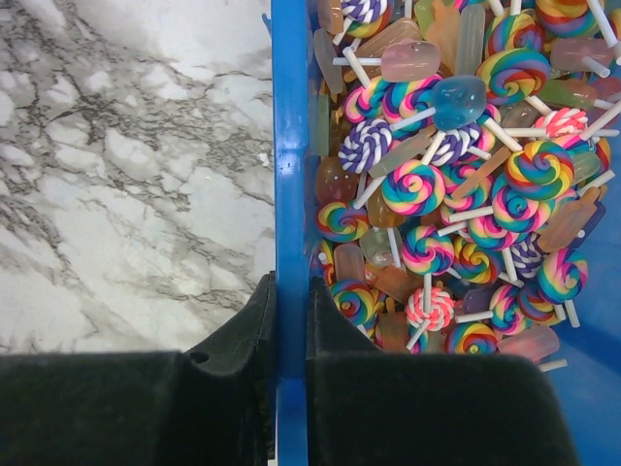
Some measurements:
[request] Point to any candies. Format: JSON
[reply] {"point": [437, 194]}
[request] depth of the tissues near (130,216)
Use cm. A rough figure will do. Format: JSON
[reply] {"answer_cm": null}
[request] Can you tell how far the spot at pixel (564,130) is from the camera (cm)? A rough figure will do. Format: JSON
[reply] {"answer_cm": 15}
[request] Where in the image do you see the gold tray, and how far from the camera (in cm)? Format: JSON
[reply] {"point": null, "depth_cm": null}
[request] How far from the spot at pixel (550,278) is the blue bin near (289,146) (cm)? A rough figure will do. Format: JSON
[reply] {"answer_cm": 13}
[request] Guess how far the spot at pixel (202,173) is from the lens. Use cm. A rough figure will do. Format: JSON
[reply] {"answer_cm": 23}
